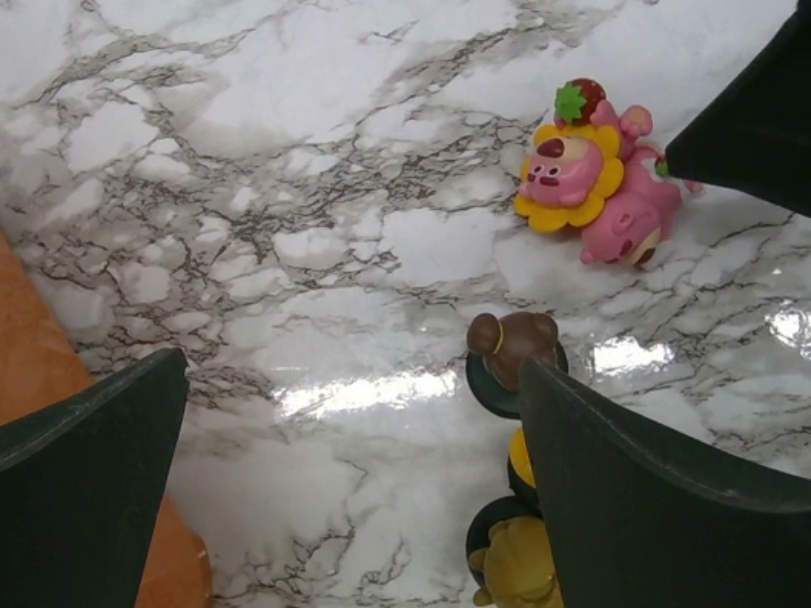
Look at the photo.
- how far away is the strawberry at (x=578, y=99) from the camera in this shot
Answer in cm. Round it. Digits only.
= 26
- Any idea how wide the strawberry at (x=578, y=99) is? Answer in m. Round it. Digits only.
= 0.02
